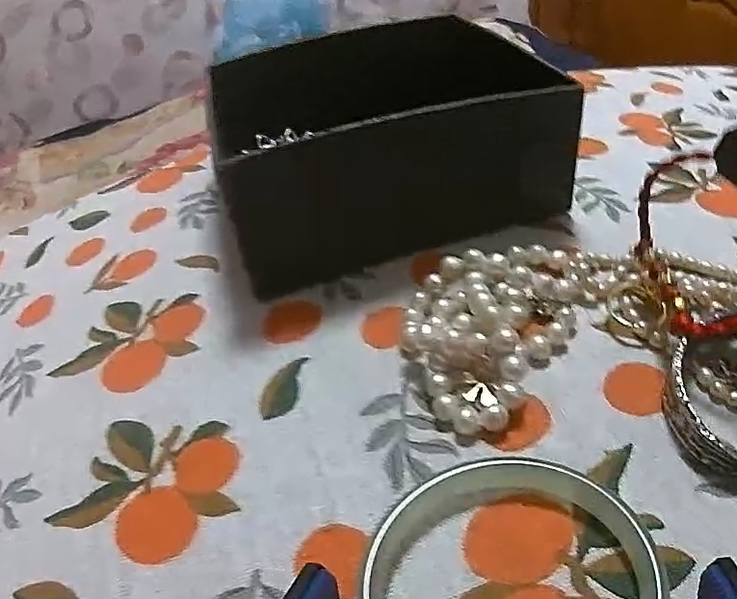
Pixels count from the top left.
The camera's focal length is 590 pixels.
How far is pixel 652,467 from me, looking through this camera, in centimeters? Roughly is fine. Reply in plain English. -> I'd say 14 cm.
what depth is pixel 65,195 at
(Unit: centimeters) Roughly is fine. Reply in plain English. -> Looks like 107 cm.
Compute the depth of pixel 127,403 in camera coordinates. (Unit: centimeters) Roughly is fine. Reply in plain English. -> Its depth is about 19 cm.
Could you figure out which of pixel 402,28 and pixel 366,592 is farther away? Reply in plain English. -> Farther: pixel 402,28
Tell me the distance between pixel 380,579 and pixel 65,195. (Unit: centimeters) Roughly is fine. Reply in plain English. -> 117 cm or so.
